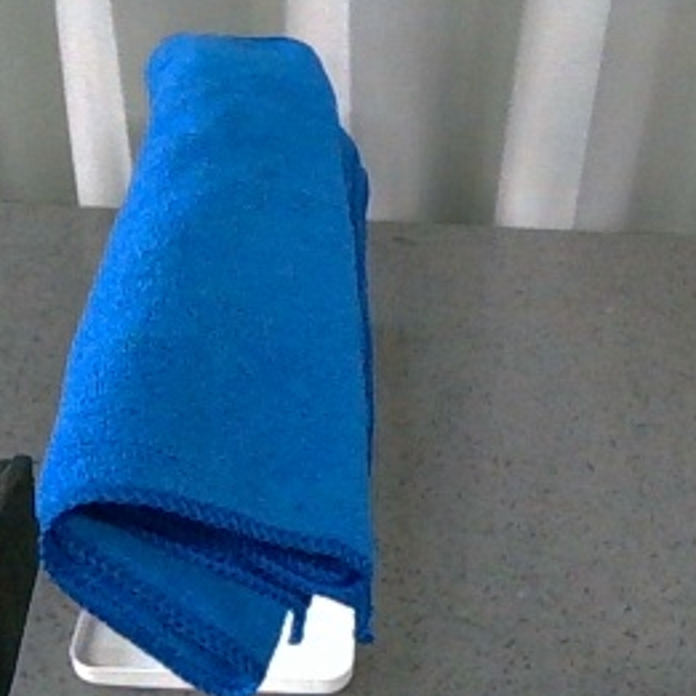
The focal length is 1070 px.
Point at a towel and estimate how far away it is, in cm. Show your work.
Position in the image: (220, 348)
Opposite edges: (68, 368), (372, 368)
Span in pixels = 372 - 68 = 304 px
Actual span ≈ 9.9 cm
Distance from the camera = focal length * actual span / span in pixels = 1070 * 9.9 / 304 = 34.8 cm
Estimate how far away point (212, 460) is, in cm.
29.1
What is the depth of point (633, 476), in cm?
50.7
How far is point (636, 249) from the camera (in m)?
0.696
